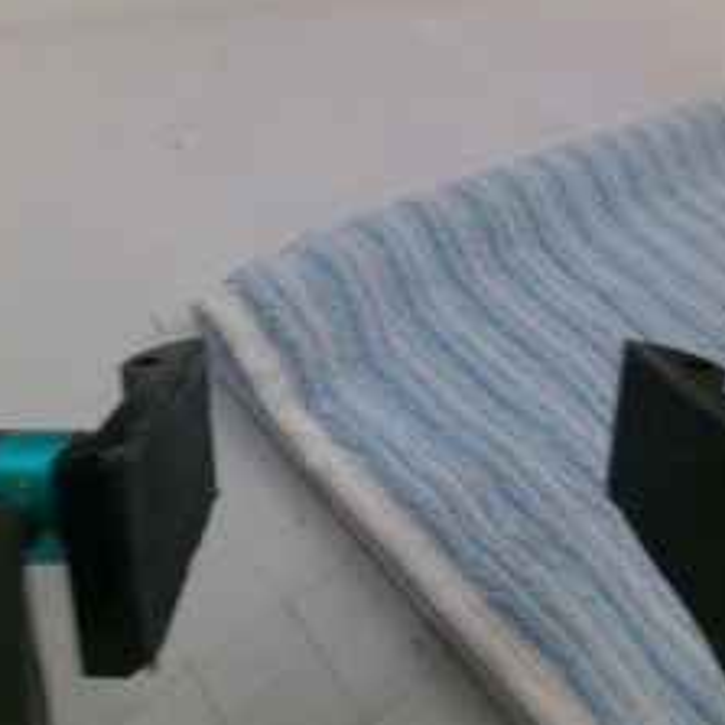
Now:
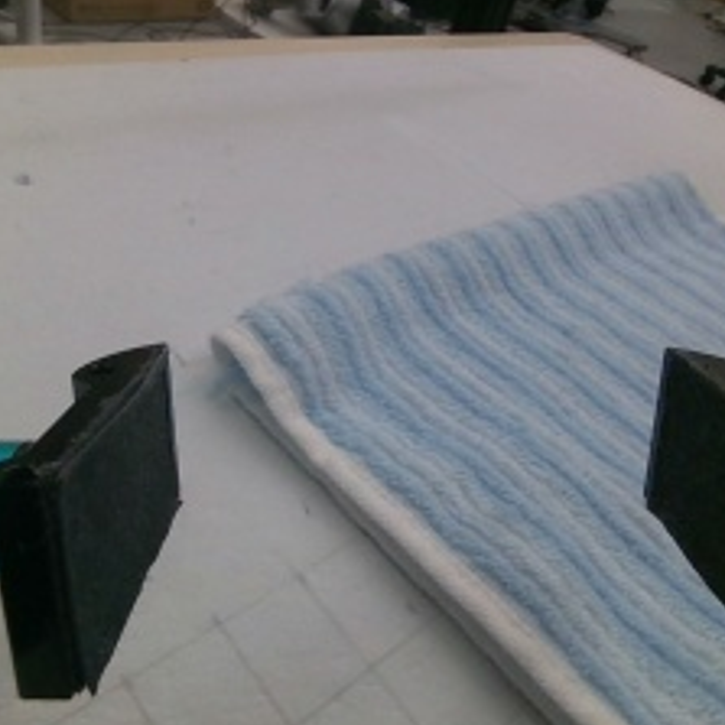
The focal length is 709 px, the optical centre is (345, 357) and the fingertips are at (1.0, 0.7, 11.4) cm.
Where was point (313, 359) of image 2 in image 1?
[313, 336]
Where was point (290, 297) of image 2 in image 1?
[289, 256]
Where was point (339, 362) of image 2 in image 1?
[344, 338]
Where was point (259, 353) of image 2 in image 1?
[249, 330]
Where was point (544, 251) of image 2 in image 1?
[584, 196]
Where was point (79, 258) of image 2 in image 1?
[43, 194]
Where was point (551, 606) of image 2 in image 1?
[579, 654]
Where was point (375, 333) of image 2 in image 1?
[387, 300]
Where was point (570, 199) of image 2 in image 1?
[616, 131]
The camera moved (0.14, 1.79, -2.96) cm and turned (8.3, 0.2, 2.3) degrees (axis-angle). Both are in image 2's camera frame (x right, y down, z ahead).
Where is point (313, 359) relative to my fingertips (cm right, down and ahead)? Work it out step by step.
In image 1: (313, 336)
Lens distortion: small
Without the rotation = (313, 336) rotated by (-8.3, -0.2, -2.3) degrees = (312, 440)
Shift in y = 440 - 359 = 81 px
Pixels from centre = 440 - 357 = 83 px
Depth = (focal length * move down - pixels from centre * move ahead) / shift = (709 * 1.79 - 83 * (-2.96)) / 81 = (1269.11 - (-245.68)) / 81 = 1514.79 / 81 = 18.7 cm
Right of the camera = (x - centre x) * depth / focal length = (313 - 345) * 18.7 / 709 = -0.8 cm
Down from the camera = (y - centre y) * depth / focal length = (359 - 357) * 18.7 / 709 = 0.1 cm
Offset = (right, down, depth) - fingertips = (-0.8, 0.1, 18.7) - (1.0, 0.7, 11.4) = (-1.8, -0.6, 7.3) cm
Would the fingertips close on that exact spot? no
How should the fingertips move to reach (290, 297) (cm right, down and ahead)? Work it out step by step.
In image 1: (289, 256)
Lens distortion: small
Without the rotation = (289, 256) rotated by (-8.3, -0.2, -2.3) degrees = (285, 362)
Shift in y = 362 - 297 = 65 px
Pixels from centre = 362 - 357 = 5 px
Depth = (focal length * move down - pixels from centre * move ahead) / shift = (709 * 1.79 - 5 * (-2.96)) / 65 = (1269.11 - (-14.8)) / 65 = 1283.91 / 65 = 19.8 cm
Right of the camera = (x - centre x) * depth / focal length = (290 - 345) * 19.8 / 709 = -1.5 cm
Down from the camera = (y - centre y) * depth / focal length = (297 - 357) * 19.8 / 709 = -1.7 cm
Offset = (right, down, depth) - fingertips = (-1.5, -1.7, 19.8) - (1.0, 0.7, 11.4) = (-2.5, -2.4, 8.4) cm
Would the fingertips close on that exact spot? no
